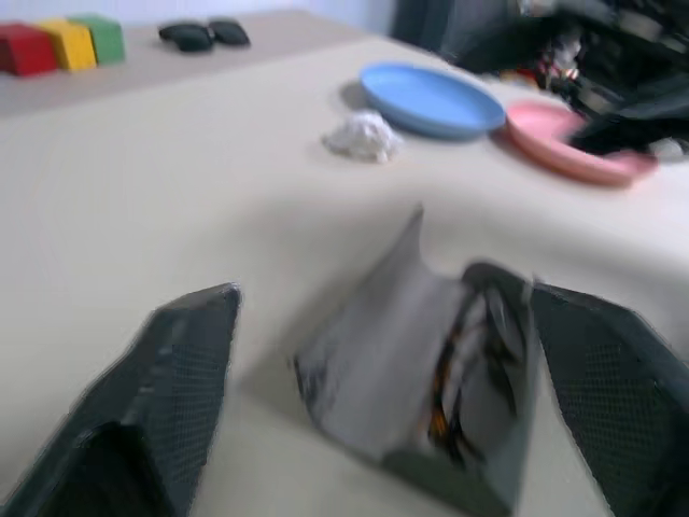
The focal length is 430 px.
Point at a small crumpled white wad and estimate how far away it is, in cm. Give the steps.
Pixel: (362, 137)
Endpoints: (343, 122), (384, 162)
Apparent size = sqrt((384 - 343)^2 + (162 - 122)^2) = 57 px
Actual size ≈ 5.4 cm
Depth = focal length * actual size / apparent size = 430 * 5.4 / 57 = 40.7 cm
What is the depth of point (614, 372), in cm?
7.0
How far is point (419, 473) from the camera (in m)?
0.180
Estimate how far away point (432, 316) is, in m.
0.267
